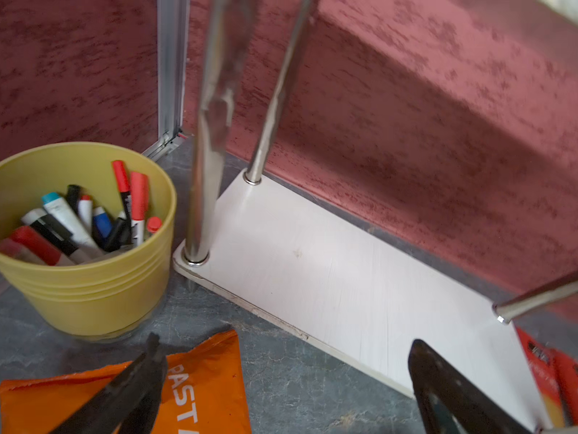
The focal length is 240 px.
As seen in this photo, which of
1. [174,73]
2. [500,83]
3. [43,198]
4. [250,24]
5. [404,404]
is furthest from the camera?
[174,73]

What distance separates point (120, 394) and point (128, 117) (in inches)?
18.10

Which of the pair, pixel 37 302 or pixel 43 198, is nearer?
pixel 37 302

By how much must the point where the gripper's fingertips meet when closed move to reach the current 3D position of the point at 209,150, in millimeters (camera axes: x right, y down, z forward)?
(-53, -93, 74)

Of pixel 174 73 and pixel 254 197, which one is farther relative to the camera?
pixel 174 73

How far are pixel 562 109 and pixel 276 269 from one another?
47.5 cm

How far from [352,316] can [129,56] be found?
46.8 cm

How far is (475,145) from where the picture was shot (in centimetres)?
42.2

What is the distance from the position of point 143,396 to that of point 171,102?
514mm

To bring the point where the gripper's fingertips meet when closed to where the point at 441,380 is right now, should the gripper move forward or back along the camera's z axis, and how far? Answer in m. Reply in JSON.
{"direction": "back", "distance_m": 0.019}

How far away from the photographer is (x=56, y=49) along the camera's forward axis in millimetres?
263

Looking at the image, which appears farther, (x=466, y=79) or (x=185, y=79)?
(x=185, y=79)

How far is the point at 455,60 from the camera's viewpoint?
35.6 cm

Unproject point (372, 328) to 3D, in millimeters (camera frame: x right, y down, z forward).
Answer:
(103, 128, 300)

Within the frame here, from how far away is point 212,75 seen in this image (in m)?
0.133

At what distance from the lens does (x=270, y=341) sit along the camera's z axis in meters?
0.310

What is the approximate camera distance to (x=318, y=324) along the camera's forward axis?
277 mm

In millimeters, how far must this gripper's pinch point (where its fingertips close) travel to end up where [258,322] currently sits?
242

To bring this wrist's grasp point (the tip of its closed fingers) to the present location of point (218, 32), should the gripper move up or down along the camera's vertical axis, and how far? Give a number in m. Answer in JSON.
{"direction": "up", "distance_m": 0.135}

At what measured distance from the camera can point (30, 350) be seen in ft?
0.735

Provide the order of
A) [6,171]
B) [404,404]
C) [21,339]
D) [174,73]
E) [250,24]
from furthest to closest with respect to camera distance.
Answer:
[174,73] > [404,404] > [21,339] > [6,171] > [250,24]

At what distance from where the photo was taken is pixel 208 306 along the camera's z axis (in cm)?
30.8

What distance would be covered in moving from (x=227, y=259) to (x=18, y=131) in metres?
0.255

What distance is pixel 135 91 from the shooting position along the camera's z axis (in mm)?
403

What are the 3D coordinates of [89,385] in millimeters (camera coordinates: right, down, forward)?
(-153, 121, 186)

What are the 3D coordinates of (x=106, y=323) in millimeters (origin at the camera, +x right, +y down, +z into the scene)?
(-152, 83, 202)

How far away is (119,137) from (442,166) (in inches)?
22.80
